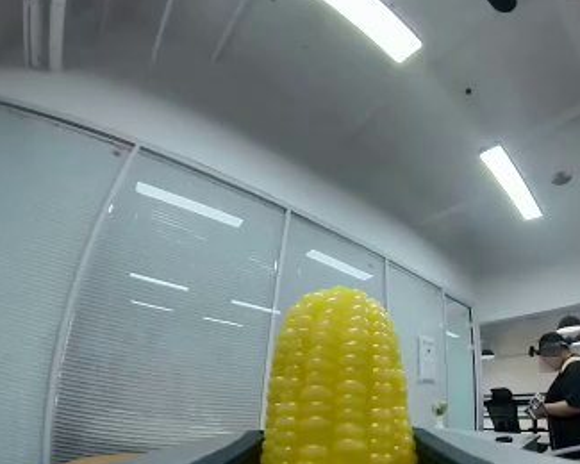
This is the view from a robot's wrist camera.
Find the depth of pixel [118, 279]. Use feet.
I'd say 4.2 ft.
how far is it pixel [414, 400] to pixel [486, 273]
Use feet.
About 8.5 ft.
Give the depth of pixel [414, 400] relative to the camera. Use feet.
It's 6.4 ft away.
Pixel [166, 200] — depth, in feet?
It's 5.3 ft away.
